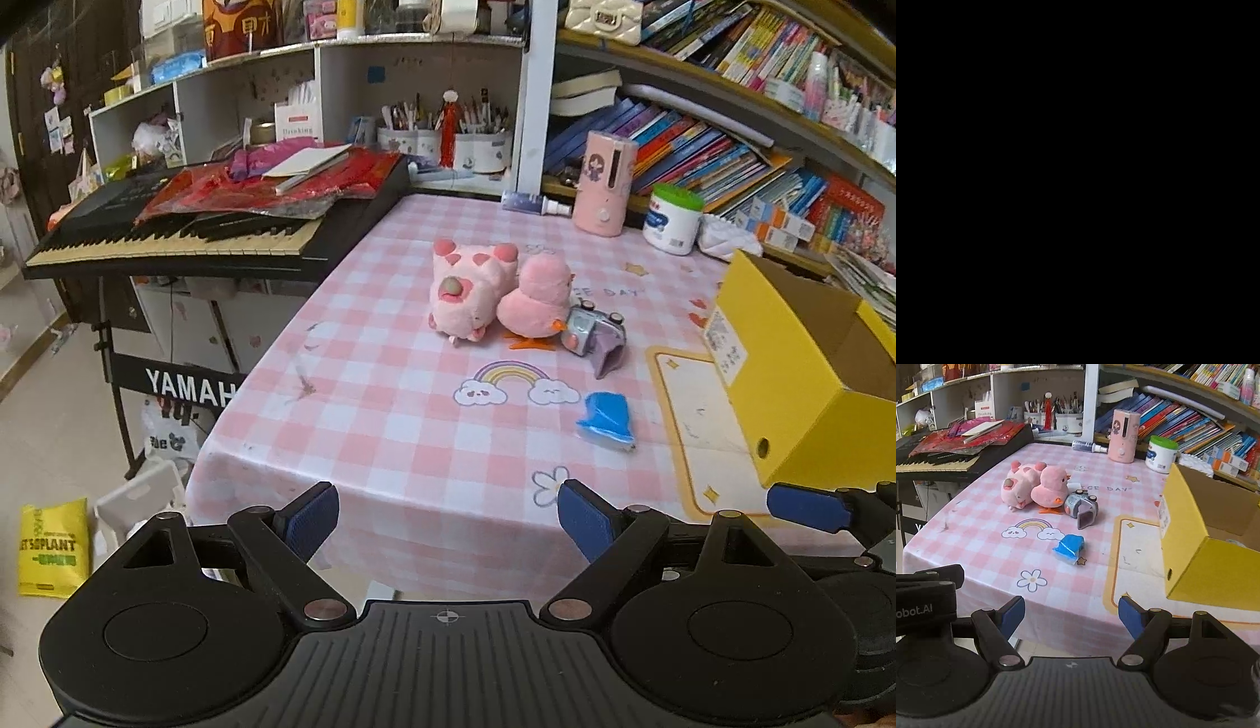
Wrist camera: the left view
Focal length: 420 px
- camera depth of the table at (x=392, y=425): 31.7 centimetres.
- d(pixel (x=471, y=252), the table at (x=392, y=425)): 18.3 centimetres.
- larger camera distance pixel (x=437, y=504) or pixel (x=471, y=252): Pixel (x=471, y=252).
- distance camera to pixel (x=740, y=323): 34.5 centimetres.
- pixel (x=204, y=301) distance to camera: 105.3 centimetres.
